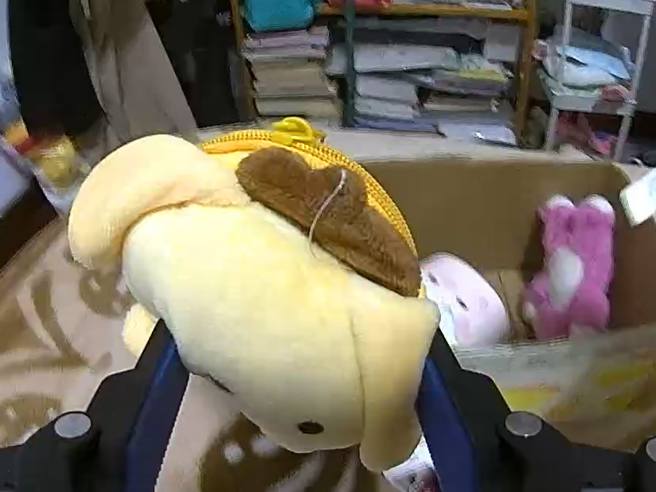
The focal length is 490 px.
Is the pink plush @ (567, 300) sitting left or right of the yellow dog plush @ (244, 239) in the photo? right
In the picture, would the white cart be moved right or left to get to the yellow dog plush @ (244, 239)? left
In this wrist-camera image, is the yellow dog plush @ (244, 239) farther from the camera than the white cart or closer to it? closer
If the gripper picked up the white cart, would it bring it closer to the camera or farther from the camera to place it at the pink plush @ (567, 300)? closer
